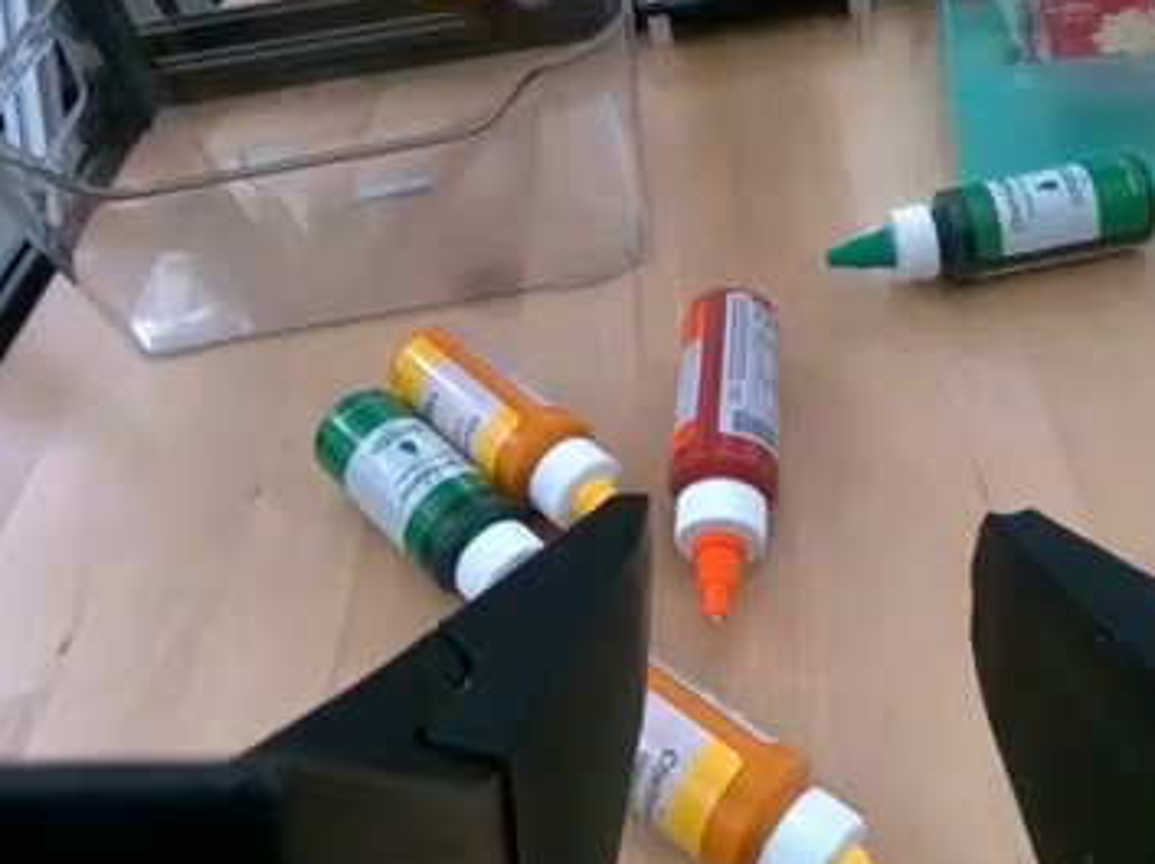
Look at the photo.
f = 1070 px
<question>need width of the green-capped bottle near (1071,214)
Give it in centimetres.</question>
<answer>3.5 centimeters.</answer>
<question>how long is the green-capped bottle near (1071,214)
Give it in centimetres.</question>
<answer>12.0 centimeters.</answer>
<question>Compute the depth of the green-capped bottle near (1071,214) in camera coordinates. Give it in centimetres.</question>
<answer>38.3 centimeters.</answer>
